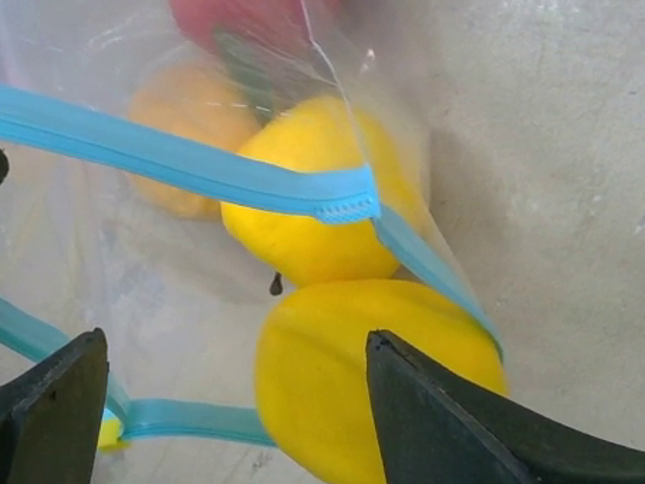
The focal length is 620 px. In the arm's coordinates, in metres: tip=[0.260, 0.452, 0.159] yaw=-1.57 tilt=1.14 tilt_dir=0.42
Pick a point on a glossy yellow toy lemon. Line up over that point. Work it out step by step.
Glossy yellow toy lemon: pixel (310, 365)
Going straight down, the gripper lands at: (322, 354)
Offset right in the image ≈ -0.004 m
Offset up in the image ≈ -0.003 m
Image right, in the arm's axes = (cos(yaw), sin(yaw)) = (cos(-1.57), sin(-1.57)) = (0.001, -1.000)
Image up, in the arm's axes = (-sin(yaw), cos(yaw)) = (1.000, 0.001)
Move = offset right · image right + offset up · image up = -0.004 · (0.001, -1.000) + (-0.003) · (1.000, 0.001) = (-0.003, 0.004) m
Goal = tip + move = (0.260, 0.452) + (-0.003, 0.004) = (0.257, 0.456) m
Length of the move = √((-0.003)² + 0.004²) = 0.005 m
Lined up before the move (within 0.02 m)? 0.005 < 0.02, so yes
